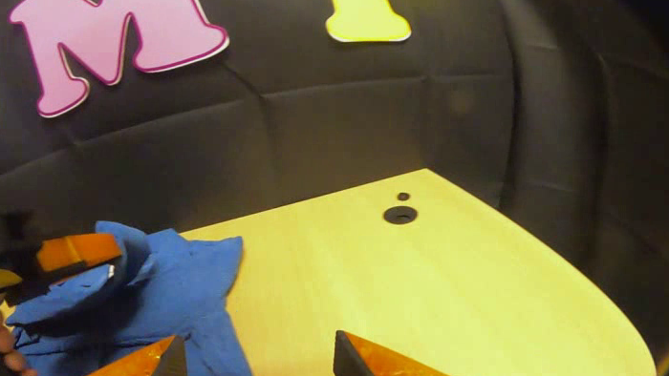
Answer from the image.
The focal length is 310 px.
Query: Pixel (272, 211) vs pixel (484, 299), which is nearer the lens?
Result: pixel (484, 299)
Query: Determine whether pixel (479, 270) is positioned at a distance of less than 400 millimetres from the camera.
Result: yes
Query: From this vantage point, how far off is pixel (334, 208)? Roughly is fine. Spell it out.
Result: four hundred eighty-five millimetres
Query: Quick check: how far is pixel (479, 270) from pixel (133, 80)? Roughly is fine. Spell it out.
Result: five hundred thirty-three millimetres
